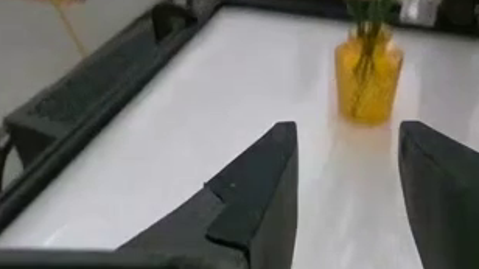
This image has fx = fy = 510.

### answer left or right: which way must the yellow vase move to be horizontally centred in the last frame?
Left

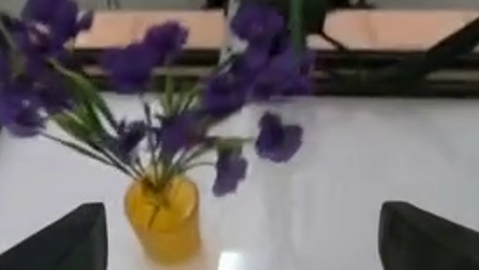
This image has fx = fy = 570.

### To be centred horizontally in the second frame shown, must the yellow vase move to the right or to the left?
Right

